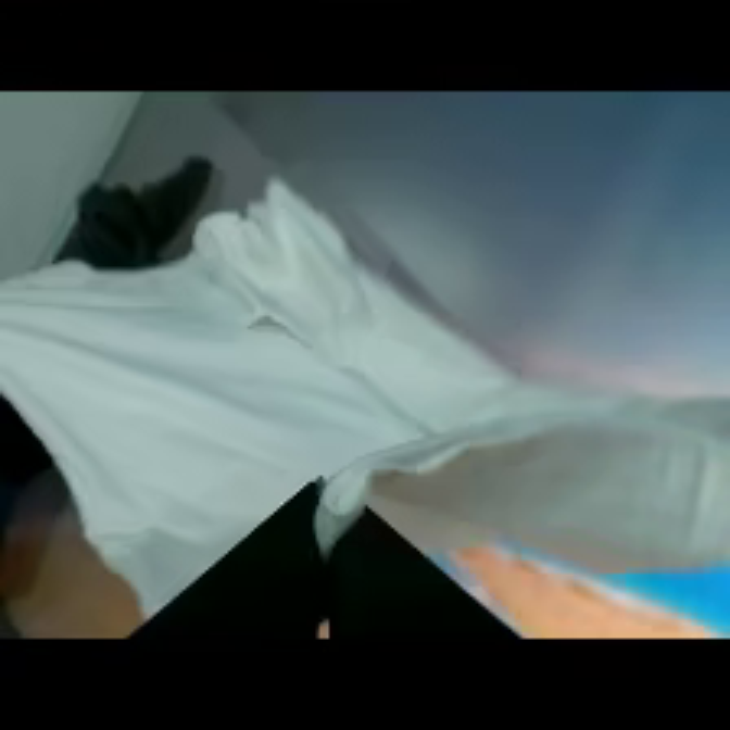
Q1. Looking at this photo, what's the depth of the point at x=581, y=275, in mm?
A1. About 561 millimeters.

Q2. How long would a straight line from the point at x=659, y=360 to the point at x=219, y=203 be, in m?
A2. About 0.59 meters.

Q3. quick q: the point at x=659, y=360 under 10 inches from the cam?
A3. No.

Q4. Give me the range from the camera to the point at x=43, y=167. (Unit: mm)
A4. About 1150 millimeters.

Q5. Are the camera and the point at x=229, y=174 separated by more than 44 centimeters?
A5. Yes.

